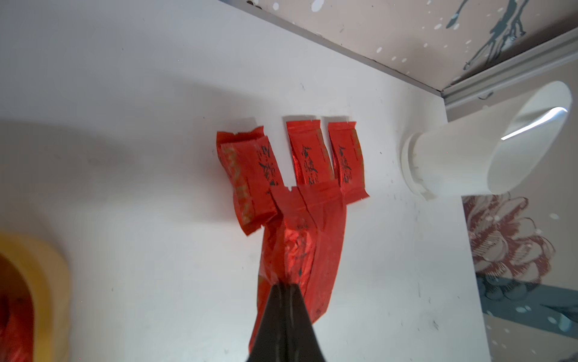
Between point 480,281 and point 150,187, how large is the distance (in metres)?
0.713

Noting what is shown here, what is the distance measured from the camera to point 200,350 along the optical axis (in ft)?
0.562

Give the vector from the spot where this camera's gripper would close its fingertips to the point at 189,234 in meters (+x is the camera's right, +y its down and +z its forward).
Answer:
(-0.085, -0.002, 0.085)

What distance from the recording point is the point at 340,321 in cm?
24.6

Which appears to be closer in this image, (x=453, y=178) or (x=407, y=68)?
(x=453, y=178)

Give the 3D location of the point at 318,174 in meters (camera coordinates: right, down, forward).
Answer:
(0.040, -0.003, 0.247)

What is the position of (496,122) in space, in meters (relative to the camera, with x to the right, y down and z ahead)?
(0.264, -0.064, 0.253)

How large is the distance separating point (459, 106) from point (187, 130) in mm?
650

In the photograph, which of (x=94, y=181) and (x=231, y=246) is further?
(x=231, y=246)

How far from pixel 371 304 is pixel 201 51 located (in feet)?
1.174

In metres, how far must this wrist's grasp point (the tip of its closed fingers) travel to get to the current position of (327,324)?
0.185

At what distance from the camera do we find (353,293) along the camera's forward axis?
0.862ft

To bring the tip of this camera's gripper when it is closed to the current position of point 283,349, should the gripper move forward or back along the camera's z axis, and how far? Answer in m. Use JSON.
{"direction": "back", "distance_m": 0.033}

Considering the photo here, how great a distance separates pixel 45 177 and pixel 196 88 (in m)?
0.131

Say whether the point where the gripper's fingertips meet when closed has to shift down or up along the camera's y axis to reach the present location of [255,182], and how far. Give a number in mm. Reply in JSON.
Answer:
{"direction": "up", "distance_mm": 46}

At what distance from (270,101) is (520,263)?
62.1cm

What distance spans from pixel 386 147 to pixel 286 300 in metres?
0.335

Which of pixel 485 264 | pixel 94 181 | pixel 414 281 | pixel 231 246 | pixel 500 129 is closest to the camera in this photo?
pixel 94 181

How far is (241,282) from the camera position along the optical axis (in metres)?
0.196

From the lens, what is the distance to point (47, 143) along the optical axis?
14.6 cm

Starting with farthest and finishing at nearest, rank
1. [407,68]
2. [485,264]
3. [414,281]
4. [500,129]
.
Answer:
1. [485,264]
2. [407,68]
3. [414,281]
4. [500,129]

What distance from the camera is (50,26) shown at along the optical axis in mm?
157

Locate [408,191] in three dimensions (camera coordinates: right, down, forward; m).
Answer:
(0.219, 0.025, 0.362)

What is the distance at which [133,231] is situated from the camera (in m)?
0.161

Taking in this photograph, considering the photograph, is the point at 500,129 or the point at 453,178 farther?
the point at 453,178

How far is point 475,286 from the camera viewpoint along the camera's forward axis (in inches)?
16.99

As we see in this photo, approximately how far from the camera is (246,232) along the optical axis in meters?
0.185
